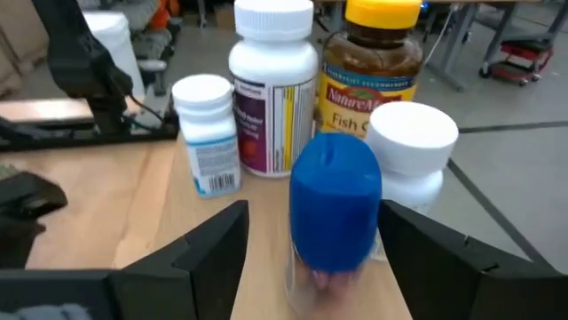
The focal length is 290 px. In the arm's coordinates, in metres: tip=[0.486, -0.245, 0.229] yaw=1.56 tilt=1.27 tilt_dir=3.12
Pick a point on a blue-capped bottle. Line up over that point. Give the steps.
Blue-capped bottle: pixel (335, 200)
Where the gripper would land: (311, 222)
Offset right in the picture ≈ 0.009 m
Offset up in the picture ≈ 0.003 m
Picture right, in the arm's axes = (cos(yaw), sin(yaw)) = (cos(1.56), sin(1.56)) = (0.011, 1.000)
Picture up, in the arm's axes = (-sin(yaw), cos(yaw)) = (-1.000, 0.011)
Move = offset right × picture right + offset up × picture up = 0.009 × (0.011, 1.000) + 0.003 × (-1.000, 0.011) = (-0.003, 0.009) m
New position = tip + move = (0.486, -0.245) + (-0.003, 0.009) = (0.483, -0.236) m
Distance to move = √((-0.003)² + 0.009²) = 0.009 m
Lined up to begin with (within 0.02 m)? 0.009 < 0.02, so yes
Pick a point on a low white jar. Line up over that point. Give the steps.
Low white jar: pixel (410, 146)
Where the gripper would land: (311, 222)
Offset right in the picture ≈ 0.049 m
Offset up in the picture ≈ 0.037 m
Picture right, in the arm's axes = (cos(yaw), sin(yaw)) = (cos(1.56), sin(1.56)) = (0.011, 1.000)
Picture up, in the arm's axes = (-sin(yaw), cos(yaw)) = (-1.000, 0.011)
Move = offset right × picture right + offset up × picture up = 0.049 × (0.011, 1.000) + 0.037 × (-1.000, 0.011) = (-0.036, 0.049) m
New position = tip + move = (0.486, -0.245) + (-0.036, 0.049) = (0.450, -0.196) m
Distance to move = √((-0.036)² + 0.049²) = 0.061 m
Lined up to begin with (within 0.02 m)? 0.061 ≥ 0.02, so no
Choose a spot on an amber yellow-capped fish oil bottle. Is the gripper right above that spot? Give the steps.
Amber yellow-capped fish oil bottle: pixel (373, 66)
Where the gripper would land: (311, 222)
Offset right in the picture ≈ 0.047 m
Offset up in the picture ≈ 0.113 m
Picture right, in the arm's axes = (cos(yaw), sin(yaw)) = (cos(1.56), sin(1.56)) = (0.011, 1.000)
Picture up, in the arm's axes = (-sin(yaw), cos(yaw)) = (-1.000, 0.011)
Move = offset right × picture right + offset up × picture up = 0.047 × (0.011, 1.000) + 0.113 × (-1.000, 0.011) = (-0.112, 0.048) m
New position = tip + move = (0.486, -0.245) + (-0.112, 0.048) = (0.374, -0.197) m
Distance to move = √((-0.112)² + 0.048²) = 0.122 m
Lined up (within 0.02 m)? 0.122 ≥ 0.02, so no
